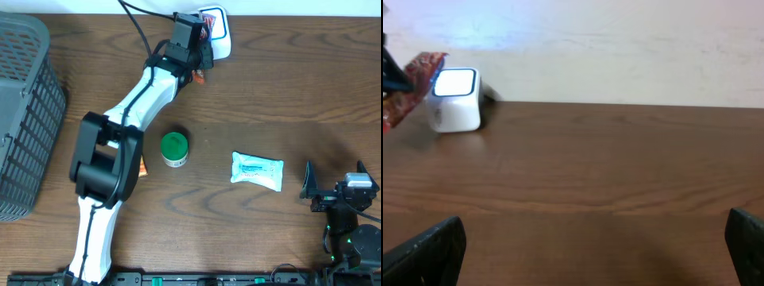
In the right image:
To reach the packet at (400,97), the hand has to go left.
